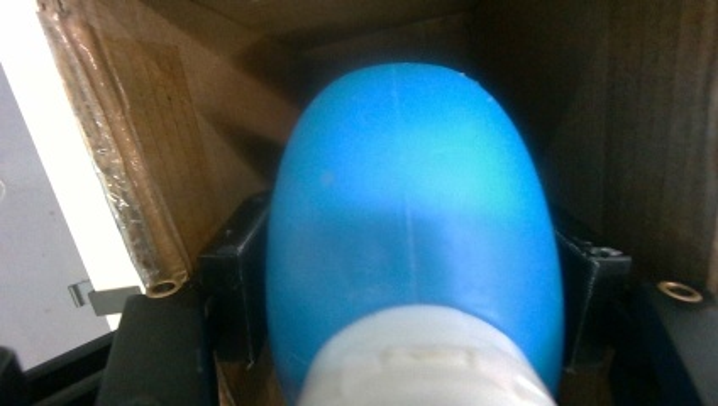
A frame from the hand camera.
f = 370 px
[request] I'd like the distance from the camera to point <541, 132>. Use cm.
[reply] I'd estimate 11.7 centimeters.
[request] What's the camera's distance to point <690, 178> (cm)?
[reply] Approximately 6.2 centimeters.
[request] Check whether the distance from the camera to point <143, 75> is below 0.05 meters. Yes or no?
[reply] No
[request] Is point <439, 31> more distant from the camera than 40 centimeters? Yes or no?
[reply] No
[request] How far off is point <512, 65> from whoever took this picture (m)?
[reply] The depth is 0.137 meters.
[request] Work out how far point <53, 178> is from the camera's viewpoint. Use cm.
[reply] About 26.6 centimeters.
